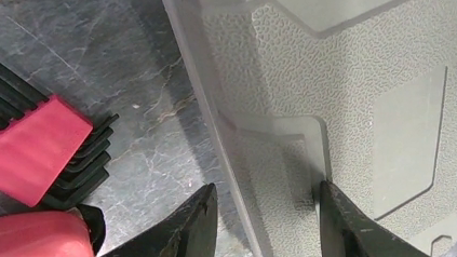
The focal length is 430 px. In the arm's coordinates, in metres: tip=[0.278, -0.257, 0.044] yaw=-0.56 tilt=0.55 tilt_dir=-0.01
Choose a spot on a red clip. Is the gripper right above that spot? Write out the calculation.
Red clip: pixel (23, 144)
Spot straight below the gripper: (266, 195)
Gap right in the picture: about -0.069 m
Gap up in the picture: about 0.027 m
Picture right, in the arm's axes = (cos(yaw), sin(yaw)) = (cos(-0.56), sin(-0.56)) = (0.847, -0.531)
Picture up, in the arm's axes = (-sin(yaw), cos(yaw)) = (0.531, 0.847)
Move = gap right * picture right + gap up * picture up = -0.069 * (0.847, -0.531) + 0.027 * (0.531, 0.847) = (-0.044, 0.060) m
Goal = tip + move = (0.278, -0.257) + (-0.044, 0.060) = (0.234, -0.197) m
Distance to move = sqrt((-0.044)^2 + 0.060^2) = 0.074 m
Lined up (within 0.02 m)? 0.074 >= 0.02, so no
